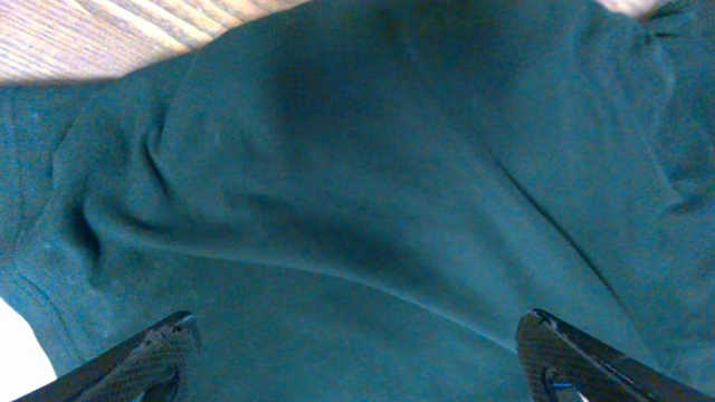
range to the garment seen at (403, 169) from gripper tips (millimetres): 174
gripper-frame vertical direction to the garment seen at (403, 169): down
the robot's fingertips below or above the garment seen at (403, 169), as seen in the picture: below
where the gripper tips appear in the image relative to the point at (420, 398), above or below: above
